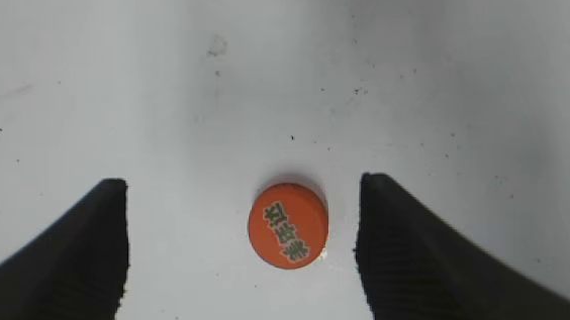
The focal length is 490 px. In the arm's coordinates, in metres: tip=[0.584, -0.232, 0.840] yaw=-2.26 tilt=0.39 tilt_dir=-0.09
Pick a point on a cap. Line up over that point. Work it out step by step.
Cap: at (287, 225)
Going straight down, the gripper lands at: (281, 156)
Gap right in the image: about 0.003 m
Gap up in the image: about -0.026 m
Image right, in the arm's axes = (cos(yaw), sin(yaw)) = (cos(-2.26), sin(-2.26)) = (-0.636, -0.772)
Image up, in the arm's axes = (-sin(yaw), cos(yaw)) = (0.772, -0.636)
Move = gap right * image right + gap up * image up = 0.003 * (-0.636, -0.772) + (-0.026) * (0.772, -0.636) = (-0.022, 0.014) m
Target = tip + move = (0.584, -0.232) + (-0.022, 0.014) = (0.562, -0.218) m
Length of the move = sqrt((-0.022)^2 + 0.014^2) = 0.026 m
Already lined up (within 0.02 m)? 0.026 >= 0.02, so no
